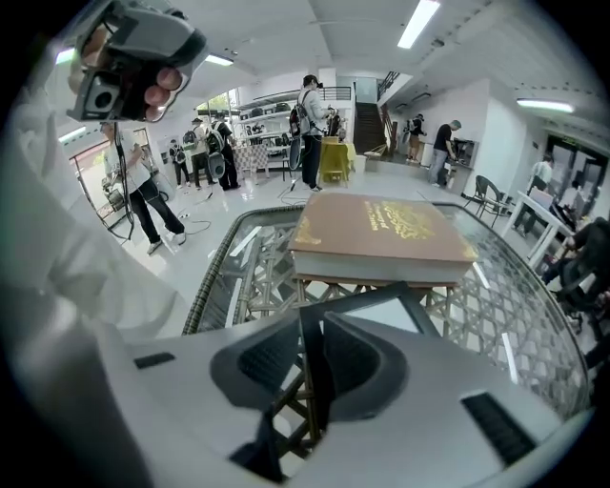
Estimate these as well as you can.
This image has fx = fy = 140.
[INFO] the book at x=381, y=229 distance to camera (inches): 5.9
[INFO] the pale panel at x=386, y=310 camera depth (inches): 4.8
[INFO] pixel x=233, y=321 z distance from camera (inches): 5.1
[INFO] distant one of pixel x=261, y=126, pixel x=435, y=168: pixel x=261, y=126
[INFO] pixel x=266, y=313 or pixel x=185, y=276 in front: pixel x=266, y=313
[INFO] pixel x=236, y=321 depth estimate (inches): 5.1
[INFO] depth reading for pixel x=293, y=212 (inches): 11.3
